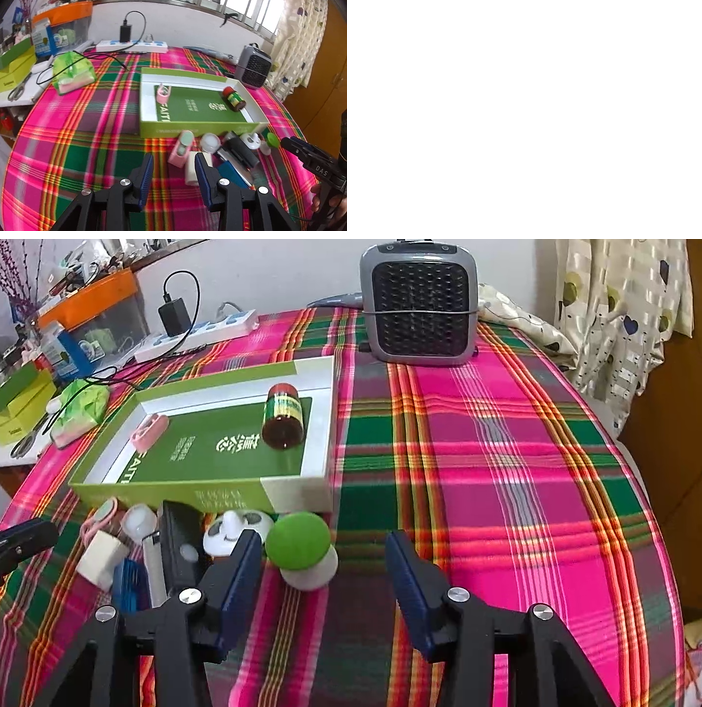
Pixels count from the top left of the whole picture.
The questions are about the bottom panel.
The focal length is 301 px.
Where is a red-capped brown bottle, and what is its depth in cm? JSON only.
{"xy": [283, 421], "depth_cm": 21.7}
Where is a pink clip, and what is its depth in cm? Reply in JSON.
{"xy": [151, 432], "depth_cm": 27.0}
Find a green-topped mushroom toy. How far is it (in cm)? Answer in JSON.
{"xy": [304, 548], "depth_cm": 13.9}
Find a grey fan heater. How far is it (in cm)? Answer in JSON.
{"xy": [420, 310], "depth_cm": 24.6}
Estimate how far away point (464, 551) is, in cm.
15.2
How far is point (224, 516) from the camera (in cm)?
16.5
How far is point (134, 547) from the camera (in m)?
0.189
